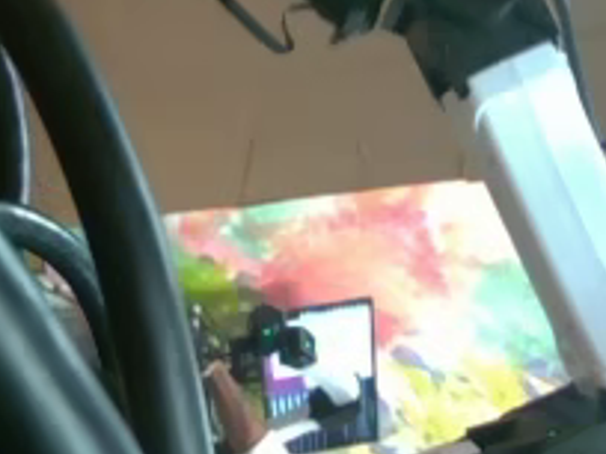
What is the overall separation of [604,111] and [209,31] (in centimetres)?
39.0

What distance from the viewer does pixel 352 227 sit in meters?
2.72

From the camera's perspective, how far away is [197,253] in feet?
8.93

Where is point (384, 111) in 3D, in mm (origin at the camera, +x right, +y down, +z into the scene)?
(74, -108, 918)

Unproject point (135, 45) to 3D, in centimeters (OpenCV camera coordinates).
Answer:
(-15.5, -16.5, 87.6)

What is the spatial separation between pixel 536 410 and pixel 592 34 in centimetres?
50.6

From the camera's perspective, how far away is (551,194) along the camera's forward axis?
1.626 feet

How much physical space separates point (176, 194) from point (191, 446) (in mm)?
893

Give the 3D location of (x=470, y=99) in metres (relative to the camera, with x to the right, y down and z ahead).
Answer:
(0.083, -0.064, 0.493)

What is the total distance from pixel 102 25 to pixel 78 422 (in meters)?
0.84

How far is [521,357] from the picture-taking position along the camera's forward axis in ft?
9.66

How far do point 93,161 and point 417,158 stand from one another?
0.88 m

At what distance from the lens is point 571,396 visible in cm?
52.4

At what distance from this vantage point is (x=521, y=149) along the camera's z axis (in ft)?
1.62

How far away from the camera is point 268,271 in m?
2.76

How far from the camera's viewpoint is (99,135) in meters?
0.09

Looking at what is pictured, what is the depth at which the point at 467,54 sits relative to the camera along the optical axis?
48.8 cm

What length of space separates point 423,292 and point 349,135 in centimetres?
192.8
